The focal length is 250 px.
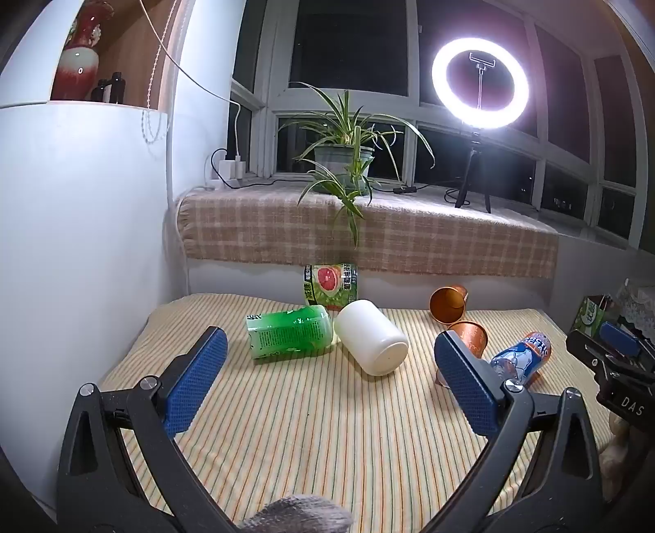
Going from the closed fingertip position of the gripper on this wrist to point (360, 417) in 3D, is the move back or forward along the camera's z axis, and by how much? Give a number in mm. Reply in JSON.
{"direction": "forward", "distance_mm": 119}

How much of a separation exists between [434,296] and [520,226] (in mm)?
280

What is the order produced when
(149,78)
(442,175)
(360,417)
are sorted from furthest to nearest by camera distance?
1. (442,175)
2. (149,78)
3. (360,417)

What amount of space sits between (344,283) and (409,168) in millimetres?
922

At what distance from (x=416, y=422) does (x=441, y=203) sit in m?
0.49

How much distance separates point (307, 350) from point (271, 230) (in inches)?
9.46

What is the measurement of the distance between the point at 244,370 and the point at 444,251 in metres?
0.43

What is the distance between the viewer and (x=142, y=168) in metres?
0.36

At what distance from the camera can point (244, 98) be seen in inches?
31.40

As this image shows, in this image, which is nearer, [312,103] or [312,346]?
[312,346]

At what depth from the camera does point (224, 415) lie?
0.755 feet

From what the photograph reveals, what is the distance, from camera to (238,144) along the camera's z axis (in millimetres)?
954

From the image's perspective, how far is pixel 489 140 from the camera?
1.06 metres

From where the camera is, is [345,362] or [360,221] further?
[360,221]

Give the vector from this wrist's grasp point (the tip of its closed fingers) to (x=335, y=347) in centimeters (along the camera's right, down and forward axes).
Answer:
(1.1, 9.8, 23.7)

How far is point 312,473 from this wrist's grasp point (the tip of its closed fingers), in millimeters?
179

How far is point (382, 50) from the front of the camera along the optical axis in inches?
36.28

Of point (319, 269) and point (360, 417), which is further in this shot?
point (319, 269)

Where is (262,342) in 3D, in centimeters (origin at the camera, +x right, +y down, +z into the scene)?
(-8.7, 10.9, 31.2)

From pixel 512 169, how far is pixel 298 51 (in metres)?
1.34

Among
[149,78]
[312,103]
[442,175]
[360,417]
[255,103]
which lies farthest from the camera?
[442,175]

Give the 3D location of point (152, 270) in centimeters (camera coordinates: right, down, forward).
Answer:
(-36.3, 2.4, 42.9)

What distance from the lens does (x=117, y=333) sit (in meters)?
0.32

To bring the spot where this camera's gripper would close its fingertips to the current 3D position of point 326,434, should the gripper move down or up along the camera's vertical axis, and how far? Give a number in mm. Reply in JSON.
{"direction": "down", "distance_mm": 155}

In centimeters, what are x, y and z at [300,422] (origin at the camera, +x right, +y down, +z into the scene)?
(-3.1, 18.2, 23.8)

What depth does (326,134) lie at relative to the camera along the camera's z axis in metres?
0.55

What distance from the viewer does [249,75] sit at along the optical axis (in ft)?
2.94
